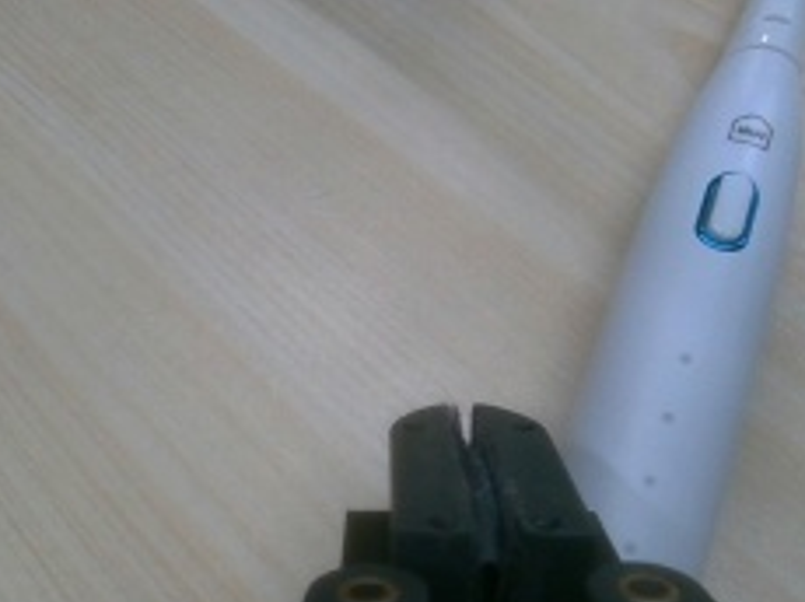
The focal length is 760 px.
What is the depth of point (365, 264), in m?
0.152
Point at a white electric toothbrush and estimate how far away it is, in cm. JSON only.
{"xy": [652, 432], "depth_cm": 10.0}
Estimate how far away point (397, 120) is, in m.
0.166
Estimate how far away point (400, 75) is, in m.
0.171
